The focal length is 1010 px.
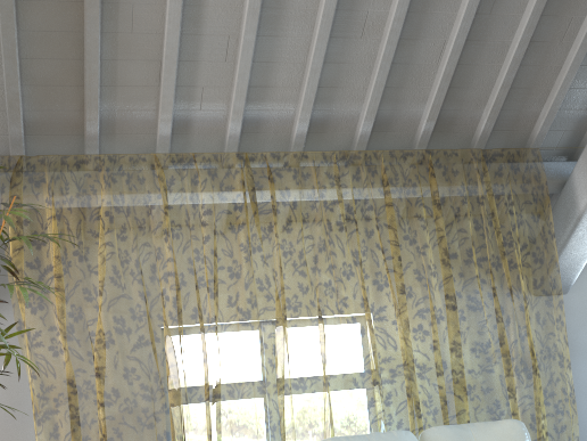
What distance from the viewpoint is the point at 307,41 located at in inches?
233

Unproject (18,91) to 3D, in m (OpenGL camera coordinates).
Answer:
(-1.53, 0.72, -5.80)

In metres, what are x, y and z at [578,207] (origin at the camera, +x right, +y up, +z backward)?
(1.95, 0.08, -6.78)

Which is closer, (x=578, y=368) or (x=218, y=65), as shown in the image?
(x=218, y=65)

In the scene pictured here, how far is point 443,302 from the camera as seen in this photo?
12.0 m

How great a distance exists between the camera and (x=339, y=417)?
11.6m

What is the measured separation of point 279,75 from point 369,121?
0.71 m

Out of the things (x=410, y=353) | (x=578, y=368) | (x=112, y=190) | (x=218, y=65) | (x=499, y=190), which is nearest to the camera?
(x=218, y=65)

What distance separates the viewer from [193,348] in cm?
1203

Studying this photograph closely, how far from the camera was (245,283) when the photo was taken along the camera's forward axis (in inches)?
473

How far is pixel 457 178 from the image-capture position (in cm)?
1220

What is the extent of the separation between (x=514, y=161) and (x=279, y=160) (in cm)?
296

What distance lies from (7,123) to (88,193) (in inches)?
239

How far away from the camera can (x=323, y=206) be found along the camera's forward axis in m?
11.3

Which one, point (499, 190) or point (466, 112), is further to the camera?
point (499, 190)

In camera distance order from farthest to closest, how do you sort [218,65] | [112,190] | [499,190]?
[499,190] > [112,190] > [218,65]

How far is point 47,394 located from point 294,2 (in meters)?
7.59

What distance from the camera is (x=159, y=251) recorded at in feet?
40.3

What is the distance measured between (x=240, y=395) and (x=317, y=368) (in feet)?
3.08

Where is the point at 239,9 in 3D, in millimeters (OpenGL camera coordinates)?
(-300, 1176, -5652)

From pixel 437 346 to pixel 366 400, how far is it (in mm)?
4531

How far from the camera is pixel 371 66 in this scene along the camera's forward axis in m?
6.16
